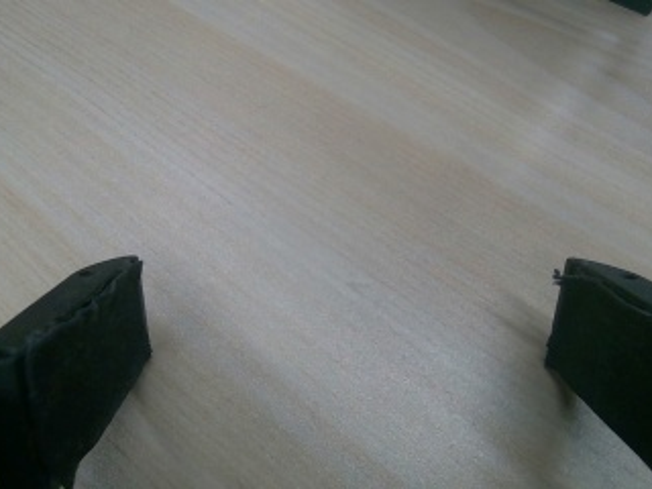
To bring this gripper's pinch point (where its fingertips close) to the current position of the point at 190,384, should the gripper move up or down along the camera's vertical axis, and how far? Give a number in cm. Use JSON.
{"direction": "down", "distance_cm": 2.3}

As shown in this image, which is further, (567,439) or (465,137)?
(465,137)

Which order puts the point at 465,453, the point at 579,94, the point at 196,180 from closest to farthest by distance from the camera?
1. the point at 465,453
2. the point at 196,180
3. the point at 579,94

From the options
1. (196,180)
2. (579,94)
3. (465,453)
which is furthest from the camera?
(579,94)

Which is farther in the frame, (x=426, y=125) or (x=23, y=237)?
(x=426, y=125)

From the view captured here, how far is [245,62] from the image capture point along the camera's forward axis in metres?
0.140

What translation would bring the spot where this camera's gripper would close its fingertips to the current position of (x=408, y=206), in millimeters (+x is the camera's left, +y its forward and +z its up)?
(-18, 5, 16)

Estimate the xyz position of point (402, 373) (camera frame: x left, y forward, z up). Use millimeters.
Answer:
(-16, 97, -28)

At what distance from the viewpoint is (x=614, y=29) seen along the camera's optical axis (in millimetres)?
154

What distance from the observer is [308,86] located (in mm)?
136

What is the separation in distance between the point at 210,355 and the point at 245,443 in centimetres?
2.0

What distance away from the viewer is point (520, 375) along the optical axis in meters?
0.098

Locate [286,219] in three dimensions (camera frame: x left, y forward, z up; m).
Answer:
(0.010, 0.114, 0.007)

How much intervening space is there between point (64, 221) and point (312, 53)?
0.295ft

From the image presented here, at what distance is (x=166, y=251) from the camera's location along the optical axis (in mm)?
108

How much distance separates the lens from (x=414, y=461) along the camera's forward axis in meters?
0.089

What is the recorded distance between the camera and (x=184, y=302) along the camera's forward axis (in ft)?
0.335

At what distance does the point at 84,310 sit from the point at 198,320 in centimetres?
4.1

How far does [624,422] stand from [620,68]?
122 mm

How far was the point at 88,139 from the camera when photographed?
0.123 m

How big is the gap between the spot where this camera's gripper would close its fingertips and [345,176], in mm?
26

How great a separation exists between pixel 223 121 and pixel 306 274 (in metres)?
0.054

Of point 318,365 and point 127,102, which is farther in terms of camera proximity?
point 127,102

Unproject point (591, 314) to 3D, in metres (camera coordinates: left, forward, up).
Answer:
(-0.045, 0.076, -0.012)

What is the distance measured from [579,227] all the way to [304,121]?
7.9 cm

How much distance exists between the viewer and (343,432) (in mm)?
91

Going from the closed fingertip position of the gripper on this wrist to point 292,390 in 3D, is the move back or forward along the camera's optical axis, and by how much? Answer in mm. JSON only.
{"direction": "back", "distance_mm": 19}
